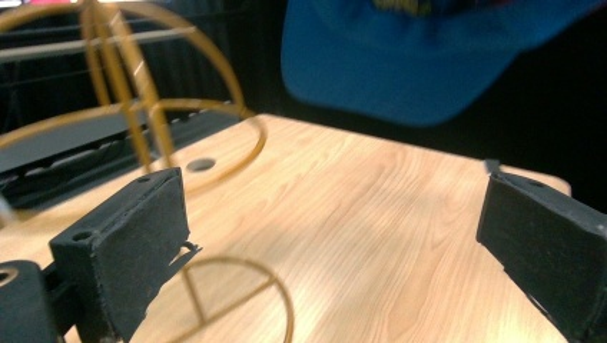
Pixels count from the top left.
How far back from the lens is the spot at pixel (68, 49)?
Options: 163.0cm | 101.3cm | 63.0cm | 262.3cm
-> 101.3cm
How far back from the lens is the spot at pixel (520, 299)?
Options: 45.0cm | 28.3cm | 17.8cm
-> 28.3cm
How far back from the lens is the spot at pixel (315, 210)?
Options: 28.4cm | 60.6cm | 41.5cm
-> 41.5cm
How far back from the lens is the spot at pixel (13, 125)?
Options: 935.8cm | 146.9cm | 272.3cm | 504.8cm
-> 146.9cm
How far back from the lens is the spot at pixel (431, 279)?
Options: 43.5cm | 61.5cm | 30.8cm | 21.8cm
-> 30.8cm
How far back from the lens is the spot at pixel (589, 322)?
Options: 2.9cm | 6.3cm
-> 6.3cm
